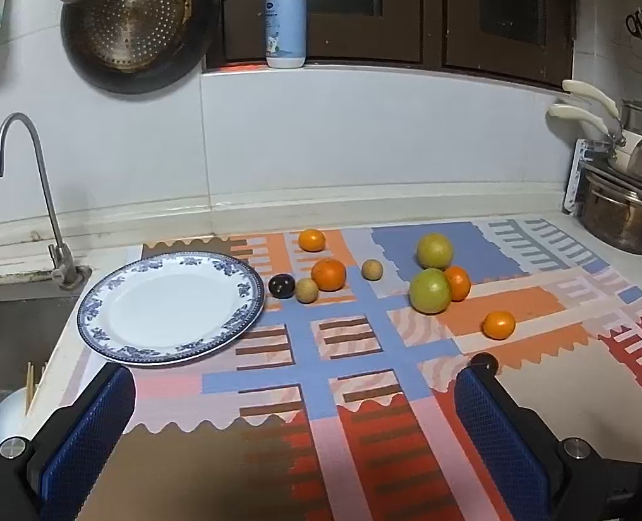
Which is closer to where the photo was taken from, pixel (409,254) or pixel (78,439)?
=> pixel (78,439)
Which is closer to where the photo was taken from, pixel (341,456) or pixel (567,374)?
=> pixel (341,456)
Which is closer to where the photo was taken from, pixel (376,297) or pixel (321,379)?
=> pixel (321,379)
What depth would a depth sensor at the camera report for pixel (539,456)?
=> It's roughly 6.6 centimetres from the lens.
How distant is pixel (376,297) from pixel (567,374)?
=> My estimate is 23.6 centimetres.
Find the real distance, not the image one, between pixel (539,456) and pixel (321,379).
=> Around 27.9 centimetres.
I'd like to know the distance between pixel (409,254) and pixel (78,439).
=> Roughly 50.5 centimetres.
